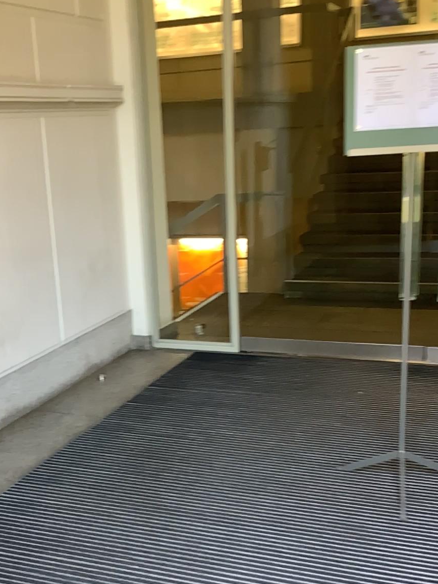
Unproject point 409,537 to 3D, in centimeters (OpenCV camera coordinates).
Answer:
(72, 93, 309)

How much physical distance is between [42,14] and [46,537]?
2.94m

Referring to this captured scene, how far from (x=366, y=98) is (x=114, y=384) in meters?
2.42

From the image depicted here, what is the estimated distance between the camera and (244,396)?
15.4 feet

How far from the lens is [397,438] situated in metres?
3.41

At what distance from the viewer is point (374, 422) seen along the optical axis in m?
4.29

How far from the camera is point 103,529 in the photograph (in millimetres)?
3193

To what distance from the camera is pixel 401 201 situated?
334 cm

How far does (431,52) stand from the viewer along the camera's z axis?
3.15 metres

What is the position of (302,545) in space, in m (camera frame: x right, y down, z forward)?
(0.31, 0.95, 3.04)

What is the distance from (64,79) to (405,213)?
2413 millimetres

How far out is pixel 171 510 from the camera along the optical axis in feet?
11.0

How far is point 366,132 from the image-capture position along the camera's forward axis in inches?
128

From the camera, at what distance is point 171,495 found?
350cm

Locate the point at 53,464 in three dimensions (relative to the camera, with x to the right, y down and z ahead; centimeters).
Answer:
(-79, 83, 384)
